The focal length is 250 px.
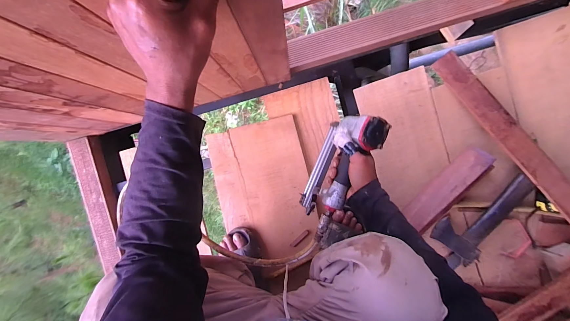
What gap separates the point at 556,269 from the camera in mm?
659

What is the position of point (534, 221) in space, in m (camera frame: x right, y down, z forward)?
(0.677, 0.165, 0.691)

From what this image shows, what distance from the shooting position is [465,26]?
65.8 centimetres

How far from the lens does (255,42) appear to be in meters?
0.432

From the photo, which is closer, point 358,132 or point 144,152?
point 144,152

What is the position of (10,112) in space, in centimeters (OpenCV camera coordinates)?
(-47.3, -8.3, 43.9)

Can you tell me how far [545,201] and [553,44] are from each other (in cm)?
41.1

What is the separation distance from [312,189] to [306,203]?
0.118 feet

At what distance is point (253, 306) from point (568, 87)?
952 mm

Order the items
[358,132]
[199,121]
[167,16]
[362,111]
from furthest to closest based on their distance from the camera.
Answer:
1. [362,111]
2. [358,132]
3. [199,121]
4. [167,16]

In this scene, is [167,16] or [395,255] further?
[395,255]

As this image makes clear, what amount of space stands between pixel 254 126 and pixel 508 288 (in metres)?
0.853

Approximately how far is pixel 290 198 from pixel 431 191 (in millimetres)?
377

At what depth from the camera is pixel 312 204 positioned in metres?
0.583

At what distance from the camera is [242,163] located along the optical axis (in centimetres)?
71.8

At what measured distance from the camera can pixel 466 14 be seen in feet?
2.038

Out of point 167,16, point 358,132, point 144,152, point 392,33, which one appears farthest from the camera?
point 392,33

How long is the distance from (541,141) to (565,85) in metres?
0.152

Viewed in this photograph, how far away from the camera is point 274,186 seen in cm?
71.5

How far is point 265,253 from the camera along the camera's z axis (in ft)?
2.381

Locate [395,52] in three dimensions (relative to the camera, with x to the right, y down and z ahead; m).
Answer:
(0.345, -0.338, 0.796)

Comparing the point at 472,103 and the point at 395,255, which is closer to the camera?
the point at 395,255

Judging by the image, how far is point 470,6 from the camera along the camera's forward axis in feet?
2.006
